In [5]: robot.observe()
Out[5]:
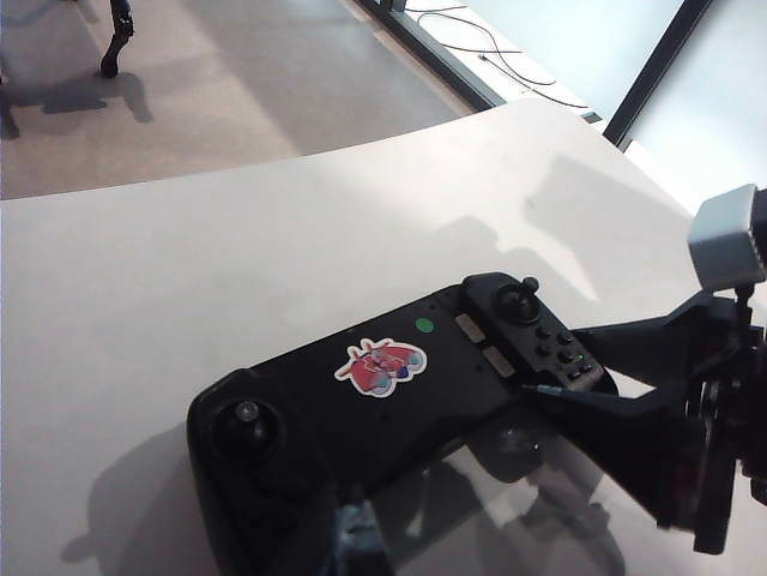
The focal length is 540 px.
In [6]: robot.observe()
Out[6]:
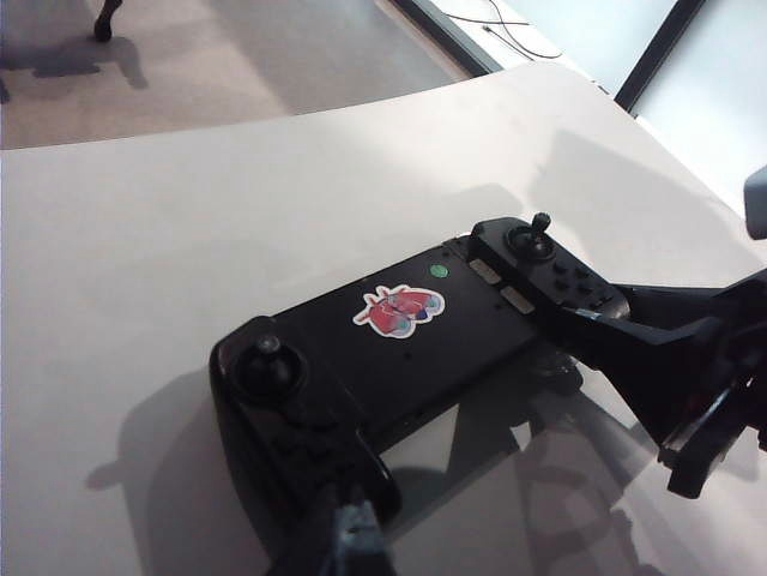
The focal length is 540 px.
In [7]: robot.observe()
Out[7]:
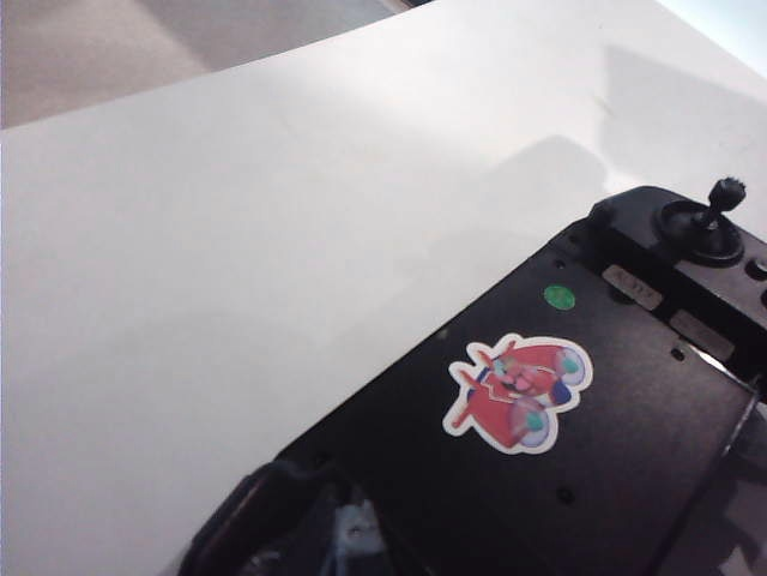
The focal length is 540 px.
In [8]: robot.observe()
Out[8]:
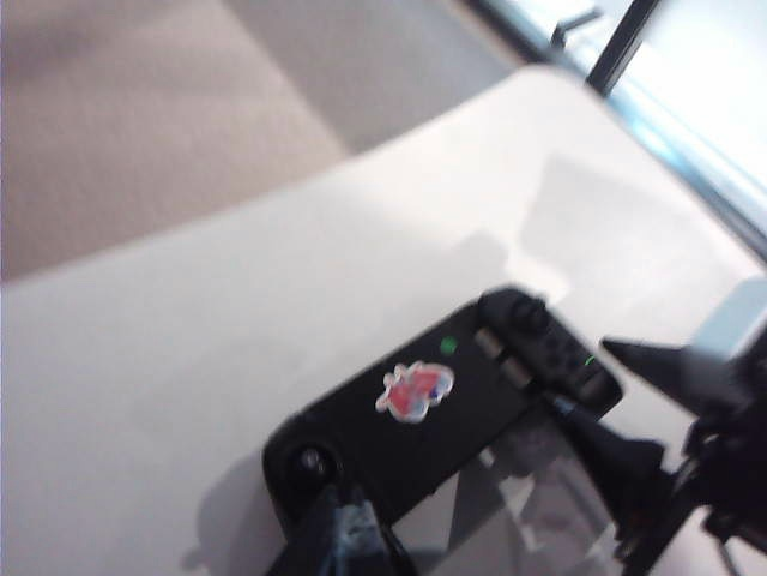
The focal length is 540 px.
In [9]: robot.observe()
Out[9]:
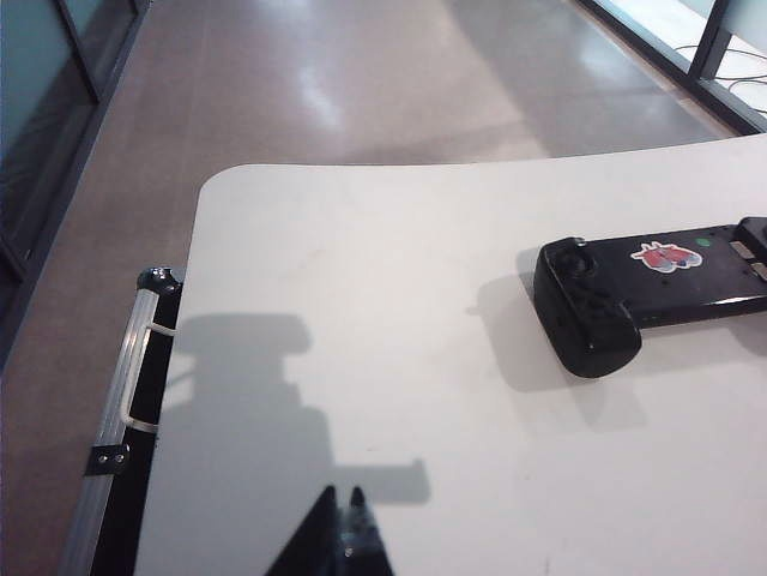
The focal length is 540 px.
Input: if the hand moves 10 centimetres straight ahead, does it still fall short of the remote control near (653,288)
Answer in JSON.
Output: {"estimate": true}
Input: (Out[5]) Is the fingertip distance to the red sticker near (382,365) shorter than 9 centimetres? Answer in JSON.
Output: {"estimate": false}
